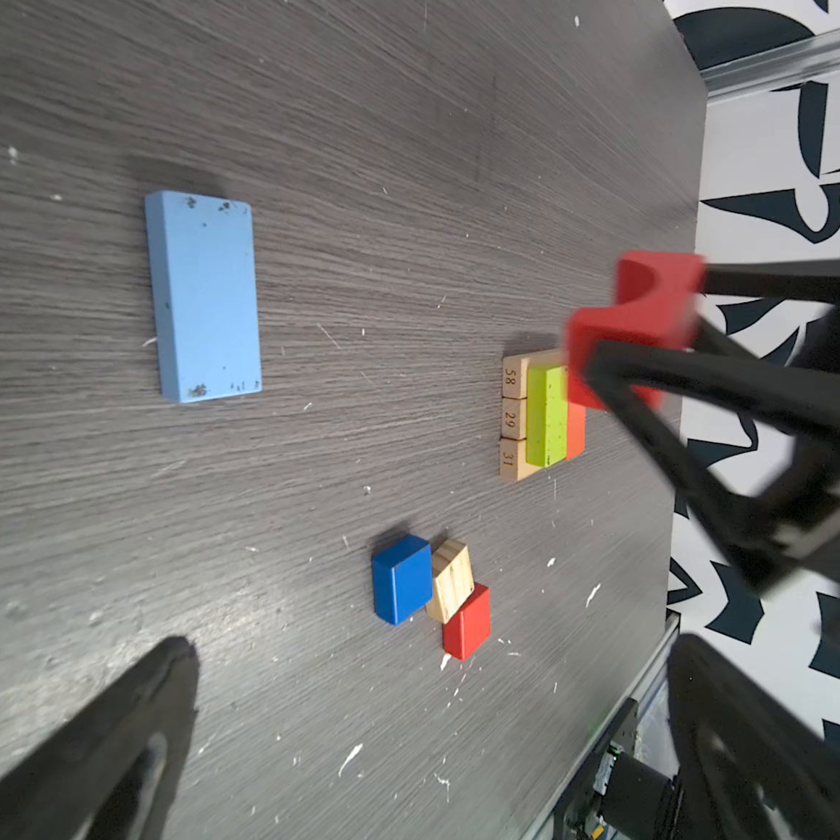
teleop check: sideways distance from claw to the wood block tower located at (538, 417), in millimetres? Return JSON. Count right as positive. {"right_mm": 75}
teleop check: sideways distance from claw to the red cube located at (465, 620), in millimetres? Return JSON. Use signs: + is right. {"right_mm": 25}
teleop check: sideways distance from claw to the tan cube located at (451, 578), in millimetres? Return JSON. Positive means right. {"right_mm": 16}
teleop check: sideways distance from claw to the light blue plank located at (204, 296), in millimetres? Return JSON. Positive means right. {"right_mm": -68}
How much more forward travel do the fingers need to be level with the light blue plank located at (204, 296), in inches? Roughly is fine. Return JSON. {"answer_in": 4}
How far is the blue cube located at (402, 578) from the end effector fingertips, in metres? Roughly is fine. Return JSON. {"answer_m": 0.15}
